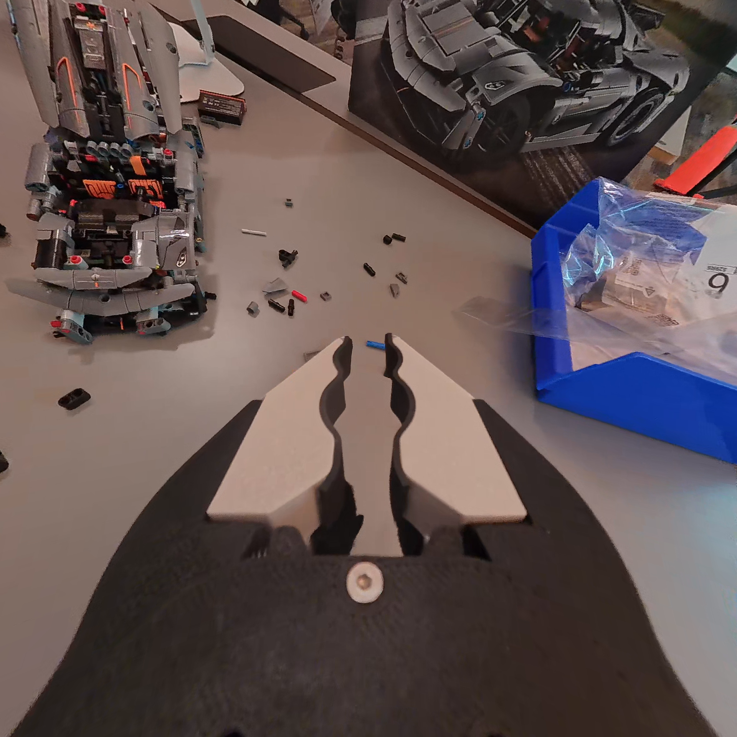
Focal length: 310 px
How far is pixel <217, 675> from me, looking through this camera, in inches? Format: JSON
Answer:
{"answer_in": 1.6}
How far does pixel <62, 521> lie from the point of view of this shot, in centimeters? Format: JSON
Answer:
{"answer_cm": 18.3}
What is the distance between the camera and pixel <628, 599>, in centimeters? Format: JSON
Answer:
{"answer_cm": 5.1}
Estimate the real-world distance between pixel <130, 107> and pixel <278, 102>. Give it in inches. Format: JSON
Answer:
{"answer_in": 10.2}
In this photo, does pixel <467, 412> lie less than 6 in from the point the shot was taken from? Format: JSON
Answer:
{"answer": true}
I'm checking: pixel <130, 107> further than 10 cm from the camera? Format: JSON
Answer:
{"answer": true}
